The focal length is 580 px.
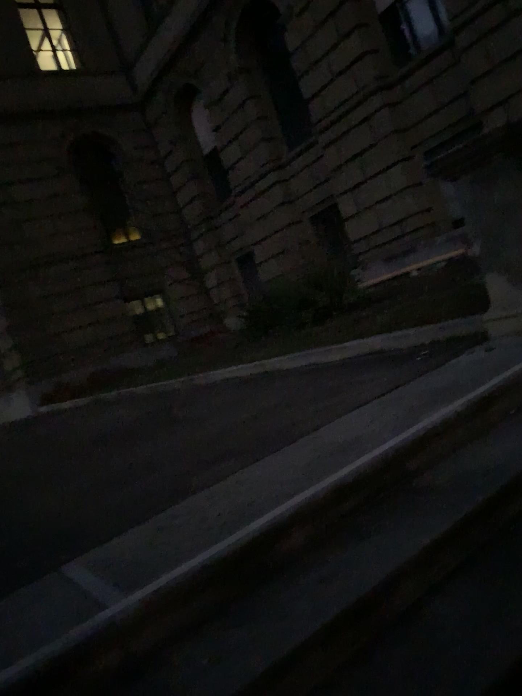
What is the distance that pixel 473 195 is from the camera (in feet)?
10.3

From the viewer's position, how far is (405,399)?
2607 millimetres

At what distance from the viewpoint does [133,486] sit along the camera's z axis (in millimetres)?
2904

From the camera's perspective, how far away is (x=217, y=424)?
3867 mm

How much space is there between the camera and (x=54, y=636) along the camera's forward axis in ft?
4.75

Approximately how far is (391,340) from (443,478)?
2.40 m

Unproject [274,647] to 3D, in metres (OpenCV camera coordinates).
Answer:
(0.03, 0.71, 1.33)

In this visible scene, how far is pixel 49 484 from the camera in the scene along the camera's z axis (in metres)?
3.90

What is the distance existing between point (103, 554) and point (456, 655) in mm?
1157

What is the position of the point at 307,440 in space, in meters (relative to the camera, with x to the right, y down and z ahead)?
(0.21, 0.43, 2.49)

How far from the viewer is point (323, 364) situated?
4.68 m

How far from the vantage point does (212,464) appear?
9.02ft

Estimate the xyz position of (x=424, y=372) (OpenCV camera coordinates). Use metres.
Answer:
(0.88, 0.17, 3.09)

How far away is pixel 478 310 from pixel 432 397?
161cm

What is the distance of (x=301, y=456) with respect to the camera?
7.52 ft

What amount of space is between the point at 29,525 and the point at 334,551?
1.80m
